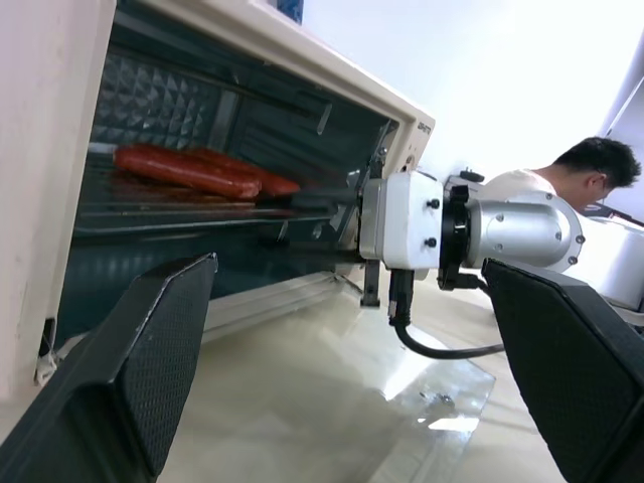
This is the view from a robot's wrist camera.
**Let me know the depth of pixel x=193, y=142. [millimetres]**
423 mm.

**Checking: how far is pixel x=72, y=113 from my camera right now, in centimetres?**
13 cm, roughly.

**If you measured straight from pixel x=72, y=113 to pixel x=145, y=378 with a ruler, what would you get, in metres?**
It's about 0.11 m.

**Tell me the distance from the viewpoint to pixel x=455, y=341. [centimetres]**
Around 40 cm.

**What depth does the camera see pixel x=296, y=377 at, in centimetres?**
Looks like 28 cm.

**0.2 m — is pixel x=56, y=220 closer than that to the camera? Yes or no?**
Yes

